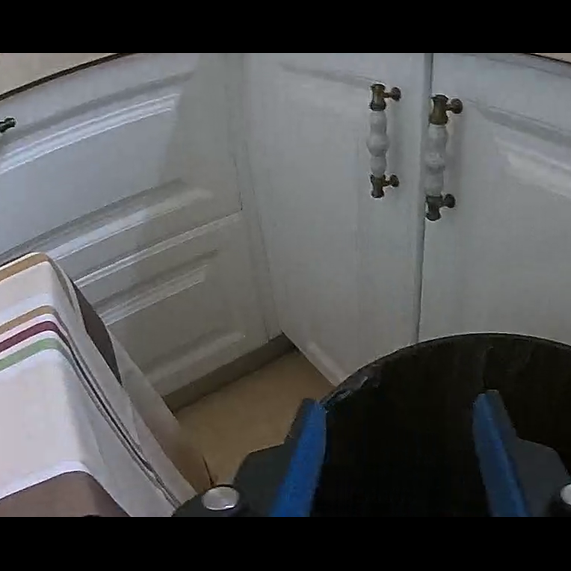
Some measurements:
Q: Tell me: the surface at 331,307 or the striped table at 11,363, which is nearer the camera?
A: The striped table at 11,363.
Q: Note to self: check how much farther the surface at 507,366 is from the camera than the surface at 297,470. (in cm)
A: Approximately 19.9 centimeters.
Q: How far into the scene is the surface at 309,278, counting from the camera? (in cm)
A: Approximately 74.8 centimeters.
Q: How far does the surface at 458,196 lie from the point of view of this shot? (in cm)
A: Approximately 39.1 centimeters.
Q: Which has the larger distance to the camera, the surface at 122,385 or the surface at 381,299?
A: The surface at 381,299.
